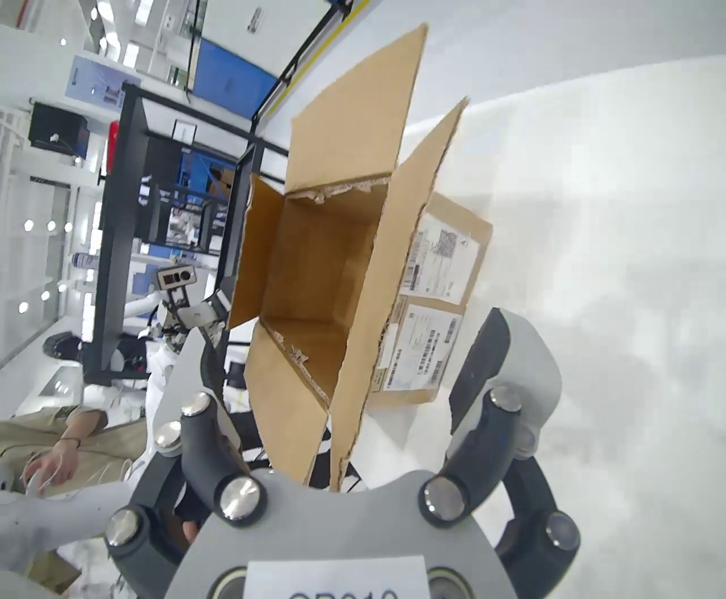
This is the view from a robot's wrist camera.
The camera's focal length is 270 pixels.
Operator: Is the spot at pixel (436, 224) at less than 20 centimeters from the camera?
Robot: No
Operator: Please report the distance between the lens and the spot at pixel (569, 131).
Robot: About 25.4 centimeters
Operator: The spot at pixel (438, 359) farther than the spot at pixel (622, 117) by?
Robot: About 12.5 centimeters
Operator: Taking depth into account, what's the distance between the spot at pixel (436, 224) and the spot at pixel (526, 517)?
Robot: About 24.3 centimeters
Operator: Tell me the distance between the spot at pixel (438, 359) and the spot at pixel (622, 117).
Robot: About 30.2 centimeters
Operator: Can you measure the spot at pixel (649, 413) to the spot at pixel (418, 117)?
Robot: About 153.1 centimeters
